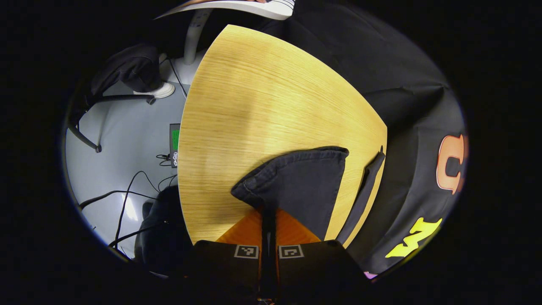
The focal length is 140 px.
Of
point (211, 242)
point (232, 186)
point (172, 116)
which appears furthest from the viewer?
point (172, 116)

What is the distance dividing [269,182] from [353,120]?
0.237 metres

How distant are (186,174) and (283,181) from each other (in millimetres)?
100

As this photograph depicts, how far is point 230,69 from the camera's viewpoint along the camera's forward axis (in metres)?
0.105

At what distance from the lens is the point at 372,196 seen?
1.597ft

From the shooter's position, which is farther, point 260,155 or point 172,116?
point 172,116

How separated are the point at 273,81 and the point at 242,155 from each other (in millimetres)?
98

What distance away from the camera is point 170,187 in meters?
0.650

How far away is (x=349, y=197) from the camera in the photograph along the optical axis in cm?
29.3

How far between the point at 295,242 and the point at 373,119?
0.455 metres

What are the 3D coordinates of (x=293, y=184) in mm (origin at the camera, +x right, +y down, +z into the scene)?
(27, 41, 157)

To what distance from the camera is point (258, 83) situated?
0.124 meters

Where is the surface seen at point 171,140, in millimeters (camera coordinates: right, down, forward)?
(-356, -57, 390)

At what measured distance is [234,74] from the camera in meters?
0.108

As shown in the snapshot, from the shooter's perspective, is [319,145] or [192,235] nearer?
[192,235]

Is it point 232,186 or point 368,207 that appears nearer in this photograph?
point 232,186

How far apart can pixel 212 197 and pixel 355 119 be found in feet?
1.011

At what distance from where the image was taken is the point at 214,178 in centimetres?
11.5

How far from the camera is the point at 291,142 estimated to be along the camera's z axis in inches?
6.19

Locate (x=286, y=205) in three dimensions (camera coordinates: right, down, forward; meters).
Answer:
(0.020, 0.070, 0.155)

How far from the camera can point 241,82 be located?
11.5 centimetres

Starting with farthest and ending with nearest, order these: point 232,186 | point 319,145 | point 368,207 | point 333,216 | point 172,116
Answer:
1. point 172,116
2. point 368,207
3. point 333,216
4. point 319,145
5. point 232,186

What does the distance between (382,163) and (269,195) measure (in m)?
0.647
